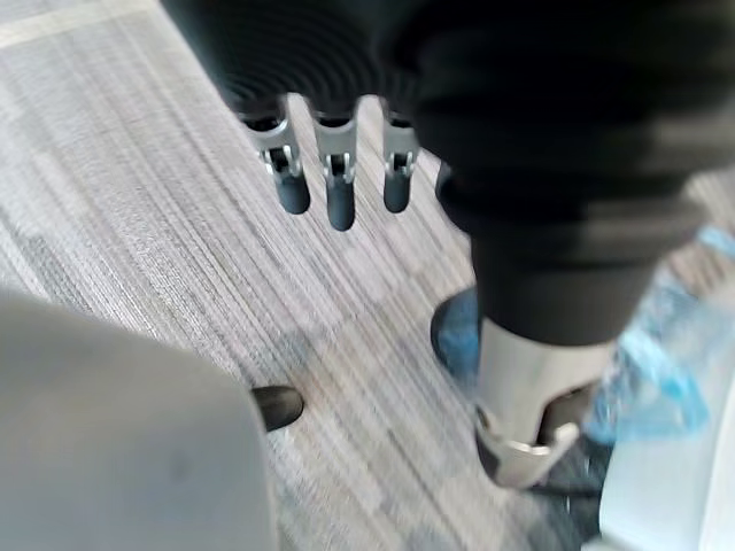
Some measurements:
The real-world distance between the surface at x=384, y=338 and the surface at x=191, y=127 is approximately 0.490 metres.
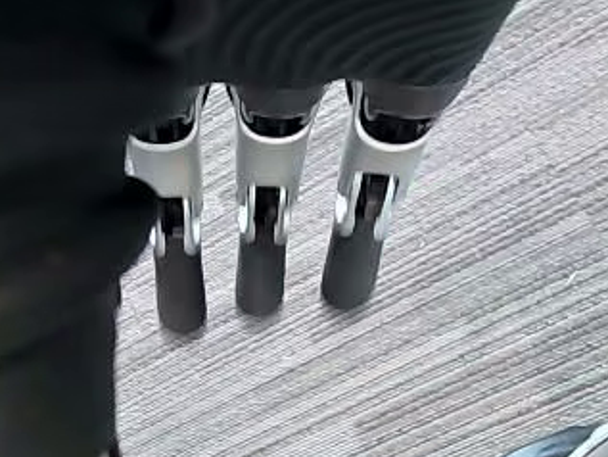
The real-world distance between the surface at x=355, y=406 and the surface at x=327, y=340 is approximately 0.070 metres.
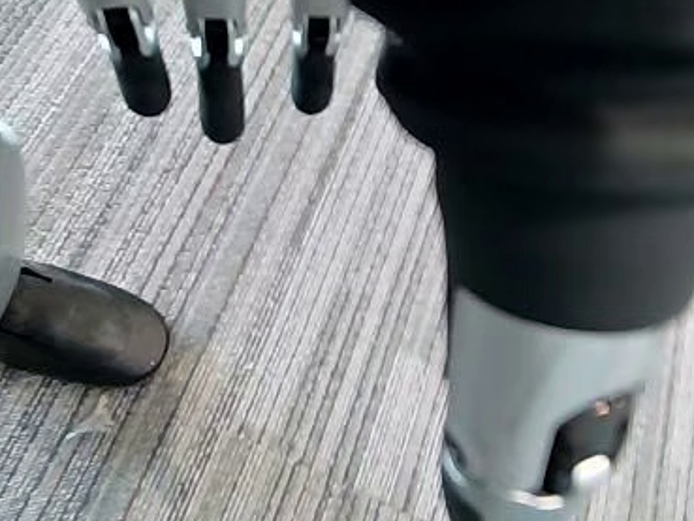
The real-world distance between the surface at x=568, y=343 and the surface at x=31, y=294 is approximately 0.337 metres.
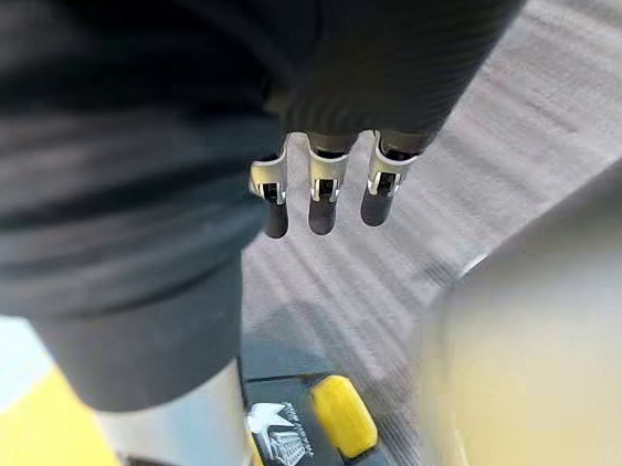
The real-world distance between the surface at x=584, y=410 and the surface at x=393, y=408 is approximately 0.445 metres.
